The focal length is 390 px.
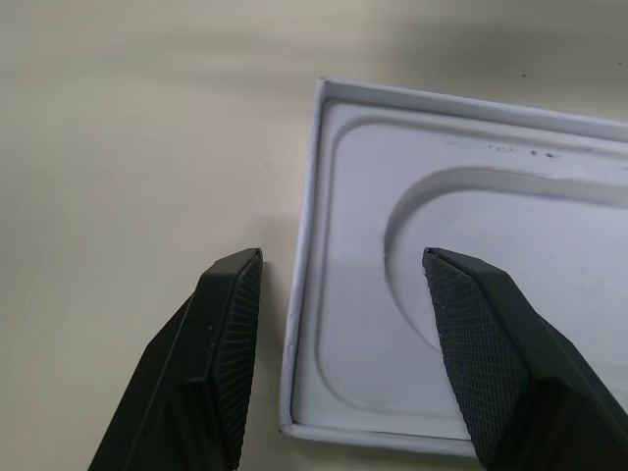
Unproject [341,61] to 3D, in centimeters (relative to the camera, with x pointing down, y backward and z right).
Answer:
(-5.7, -12.7, 1.0)

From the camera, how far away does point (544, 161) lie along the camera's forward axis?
117mm

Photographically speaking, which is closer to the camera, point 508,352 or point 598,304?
point 508,352

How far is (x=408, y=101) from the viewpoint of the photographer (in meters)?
0.12

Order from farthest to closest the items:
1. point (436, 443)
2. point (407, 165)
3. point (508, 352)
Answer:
1. point (407, 165)
2. point (436, 443)
3. point (508, 352)

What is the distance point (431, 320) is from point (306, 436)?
4.3cm

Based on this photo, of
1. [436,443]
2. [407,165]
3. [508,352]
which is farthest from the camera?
[407,165]

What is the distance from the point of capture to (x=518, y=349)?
61 mm

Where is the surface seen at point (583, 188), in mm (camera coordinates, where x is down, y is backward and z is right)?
(-14, -117, 83)

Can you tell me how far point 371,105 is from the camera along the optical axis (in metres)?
0.12

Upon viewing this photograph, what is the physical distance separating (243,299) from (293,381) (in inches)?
0.99

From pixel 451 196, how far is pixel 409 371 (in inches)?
2.13

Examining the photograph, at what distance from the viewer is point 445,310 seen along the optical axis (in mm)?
87

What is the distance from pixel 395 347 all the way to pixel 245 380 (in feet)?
0.13

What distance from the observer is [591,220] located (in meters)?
0.12

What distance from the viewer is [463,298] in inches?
3.08

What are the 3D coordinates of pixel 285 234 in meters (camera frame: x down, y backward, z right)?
(0.000, -0.102, -0.007)

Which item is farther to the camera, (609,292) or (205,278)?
(609,292)

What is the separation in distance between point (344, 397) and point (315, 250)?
0.04m

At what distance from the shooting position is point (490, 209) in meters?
0.12

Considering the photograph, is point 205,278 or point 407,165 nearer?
point 205,278

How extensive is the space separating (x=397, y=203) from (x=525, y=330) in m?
0.05

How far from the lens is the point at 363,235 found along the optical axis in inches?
4.05
